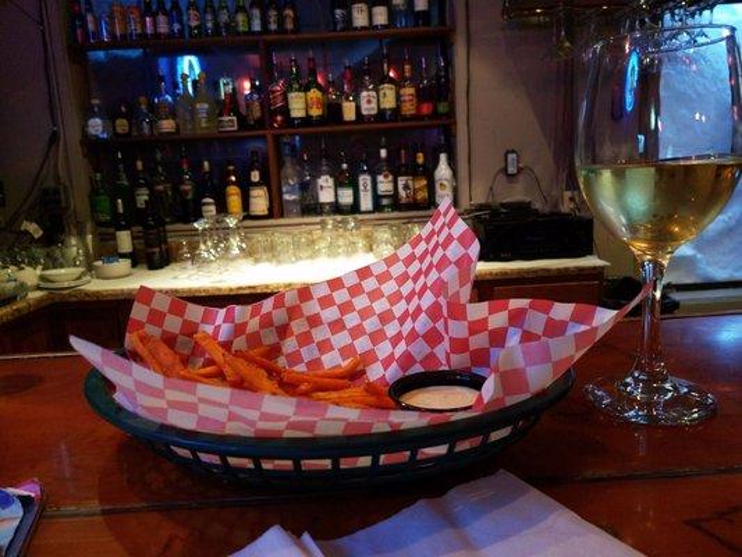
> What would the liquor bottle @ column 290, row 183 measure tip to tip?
0.31 meters
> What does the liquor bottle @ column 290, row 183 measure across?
0.07 meters
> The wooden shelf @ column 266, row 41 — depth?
3.55 meters
